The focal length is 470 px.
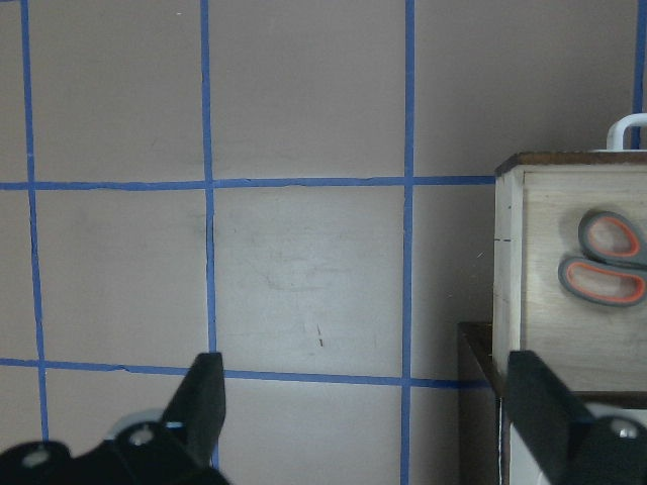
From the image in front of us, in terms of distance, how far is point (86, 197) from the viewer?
0.60 metres

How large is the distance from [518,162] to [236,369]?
41.3cm

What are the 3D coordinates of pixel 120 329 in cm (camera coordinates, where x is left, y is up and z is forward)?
(27.0, -11.4, 60.5)

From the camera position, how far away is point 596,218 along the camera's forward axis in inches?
15.45

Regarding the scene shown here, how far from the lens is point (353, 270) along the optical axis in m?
0.56

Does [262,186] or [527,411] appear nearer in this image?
[527,411]

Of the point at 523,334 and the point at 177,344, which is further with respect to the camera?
the point at 177,344

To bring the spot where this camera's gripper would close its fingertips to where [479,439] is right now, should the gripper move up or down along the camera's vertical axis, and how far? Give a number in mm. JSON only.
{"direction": "down", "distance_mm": 138}

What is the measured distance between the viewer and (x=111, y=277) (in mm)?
601

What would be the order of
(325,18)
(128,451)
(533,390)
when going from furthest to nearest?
(325,18) > (533,390) > (128,451)

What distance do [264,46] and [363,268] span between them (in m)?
0.28

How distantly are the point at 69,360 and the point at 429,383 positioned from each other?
0.46 meters

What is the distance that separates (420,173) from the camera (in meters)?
0.54

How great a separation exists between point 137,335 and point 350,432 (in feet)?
0.96

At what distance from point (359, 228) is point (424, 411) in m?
0.23

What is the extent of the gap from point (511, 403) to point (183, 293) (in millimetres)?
509

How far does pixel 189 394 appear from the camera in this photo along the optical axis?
117mm

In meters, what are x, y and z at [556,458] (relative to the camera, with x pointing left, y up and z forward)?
(-0.052, -0.051, 0.110)

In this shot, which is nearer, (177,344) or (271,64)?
(271,64)

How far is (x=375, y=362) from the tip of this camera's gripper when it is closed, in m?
0.42

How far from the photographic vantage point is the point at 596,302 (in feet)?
1.29

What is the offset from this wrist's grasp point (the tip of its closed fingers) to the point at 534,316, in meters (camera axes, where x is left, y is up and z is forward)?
(-0.164, -0.027, 0.251)

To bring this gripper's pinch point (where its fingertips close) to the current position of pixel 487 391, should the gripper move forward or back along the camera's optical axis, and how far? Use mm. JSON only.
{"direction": "forward", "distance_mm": 219}

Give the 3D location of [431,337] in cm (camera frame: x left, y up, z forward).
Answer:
(-11.6, -11.3, 55.0)

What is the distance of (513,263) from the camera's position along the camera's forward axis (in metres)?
0.37

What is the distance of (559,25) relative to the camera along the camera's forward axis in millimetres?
504

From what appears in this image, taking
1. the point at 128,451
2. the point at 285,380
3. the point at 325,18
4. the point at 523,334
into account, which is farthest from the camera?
the point at 285,380
